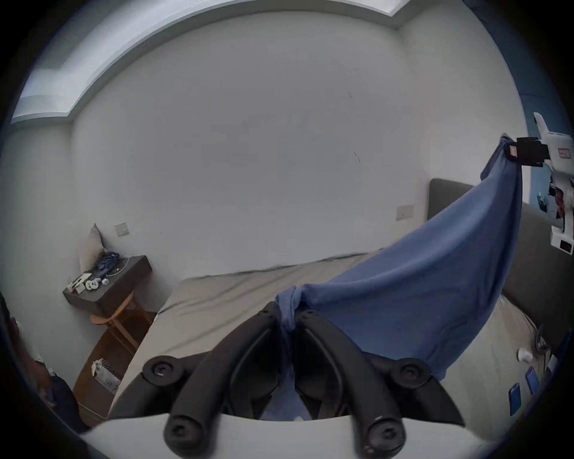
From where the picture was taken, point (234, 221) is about 1003 mm away.
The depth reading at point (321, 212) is 1022 mm.
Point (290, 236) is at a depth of 1062 mm.
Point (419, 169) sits 948 mm from the camera.
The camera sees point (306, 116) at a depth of 815 mm.
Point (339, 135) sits 863 mm from the camera.
